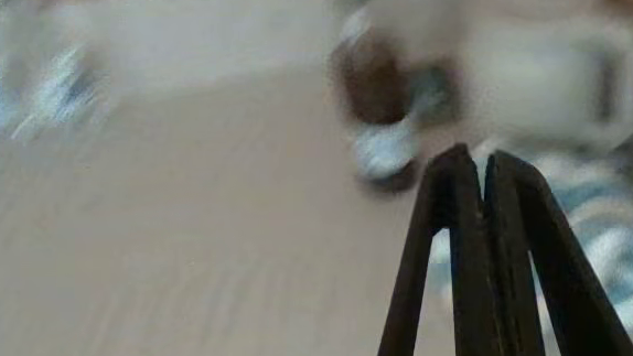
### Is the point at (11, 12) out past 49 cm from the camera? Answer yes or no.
Yes.

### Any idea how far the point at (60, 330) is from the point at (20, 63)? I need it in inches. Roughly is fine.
13 in.

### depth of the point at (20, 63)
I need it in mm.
881 mm.

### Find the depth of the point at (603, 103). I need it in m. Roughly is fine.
0.63 m.

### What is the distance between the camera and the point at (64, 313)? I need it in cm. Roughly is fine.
72 cm.

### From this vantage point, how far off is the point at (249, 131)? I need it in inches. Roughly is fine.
34 in.

